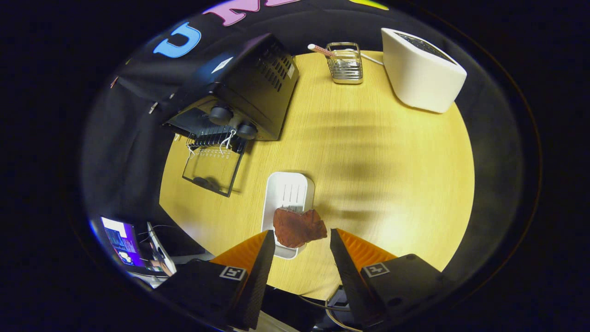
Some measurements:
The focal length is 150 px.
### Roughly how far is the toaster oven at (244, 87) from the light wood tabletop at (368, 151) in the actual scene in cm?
Approximately 23.7 cm

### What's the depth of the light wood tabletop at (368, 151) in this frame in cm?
Approximately 24.2 cm

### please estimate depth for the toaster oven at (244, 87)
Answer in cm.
Approximately 18.3 cm

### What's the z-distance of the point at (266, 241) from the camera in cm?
Approximately 11.4 cm

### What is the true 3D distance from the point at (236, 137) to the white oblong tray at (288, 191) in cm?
Approximately 17.7 cm

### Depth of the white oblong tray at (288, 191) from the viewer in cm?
Approximately 26.2 cm

